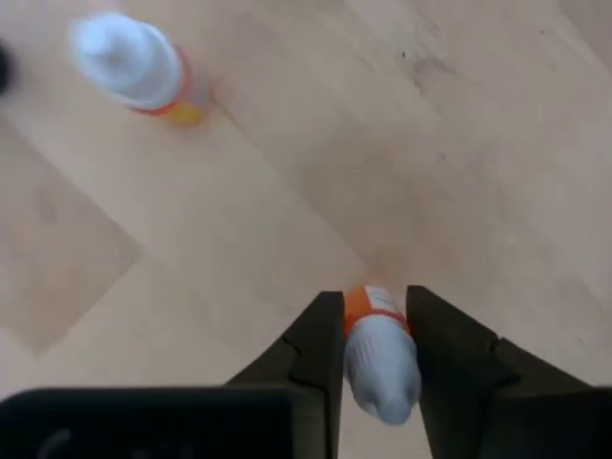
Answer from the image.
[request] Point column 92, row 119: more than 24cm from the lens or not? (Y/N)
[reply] N
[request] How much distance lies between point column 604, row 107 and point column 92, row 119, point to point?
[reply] ~16.0cm
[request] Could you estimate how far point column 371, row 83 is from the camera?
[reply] ~12.5cm
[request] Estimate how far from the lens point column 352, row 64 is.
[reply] ~12.5cm
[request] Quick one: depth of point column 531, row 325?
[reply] ~13.2cm
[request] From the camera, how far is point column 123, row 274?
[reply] ~13.6cm
